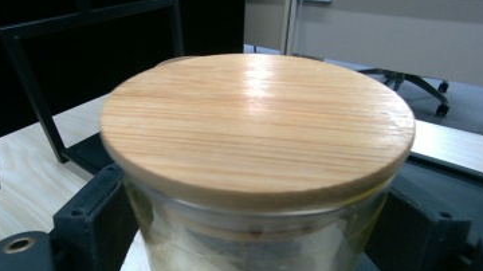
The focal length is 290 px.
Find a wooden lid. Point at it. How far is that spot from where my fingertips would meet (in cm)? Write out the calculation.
Where the fingertips would meet: pixel (238, 174), depth ≈ 11.2 cm
Wooden lid: pixel (258, 133), depth ≈ 5.5 cm
Ahead = object depth − fingertip depth = 5.5 − 11.2 = -5.7 cm
Right of the fingertips ≈ -0.1 cm
Down from the fingertips ≈ -1.1 cm
Total distance = √(ahead² + right² + down²) = √((-5.7)² + (-0.1)² + (-1.1)²) = 5.8 cm
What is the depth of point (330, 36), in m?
1.499
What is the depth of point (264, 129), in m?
0.056
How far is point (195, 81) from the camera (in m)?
0.076
